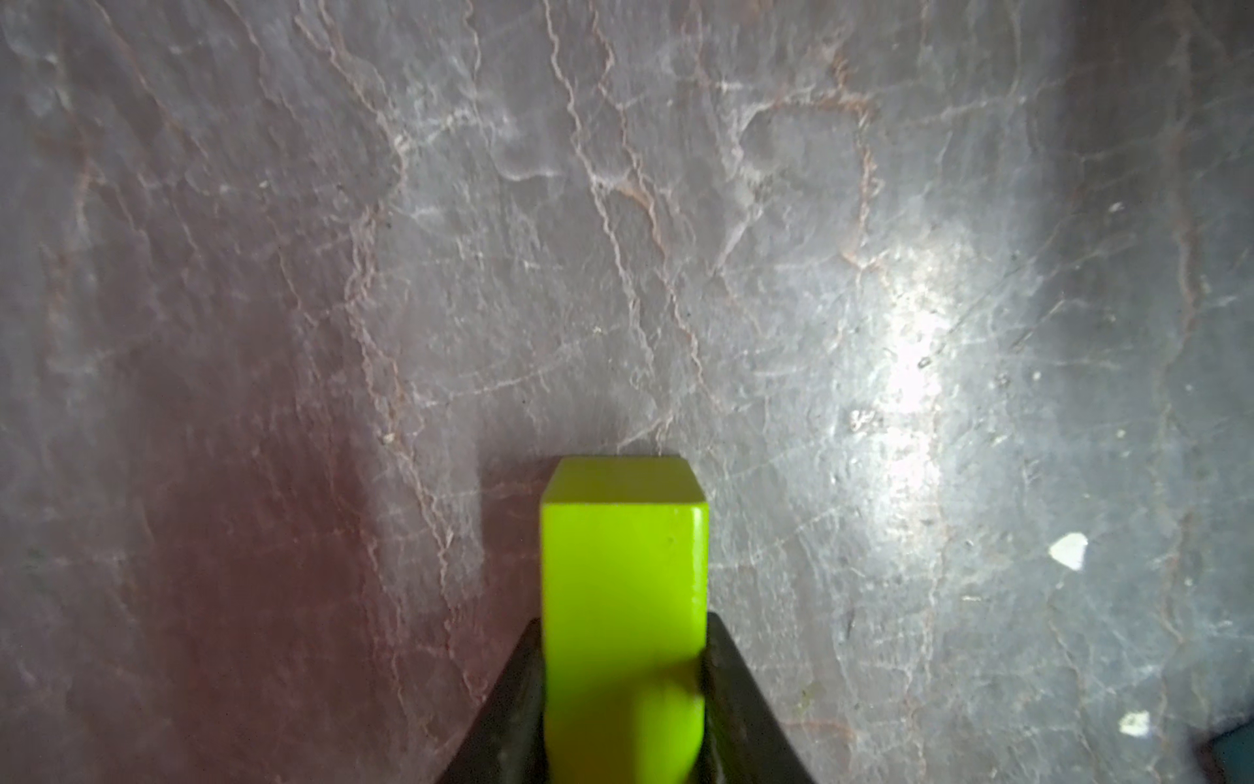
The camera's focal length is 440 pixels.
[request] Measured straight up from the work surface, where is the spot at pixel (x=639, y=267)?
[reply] 0.000 metres
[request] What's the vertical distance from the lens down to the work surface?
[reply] 0.102 metres
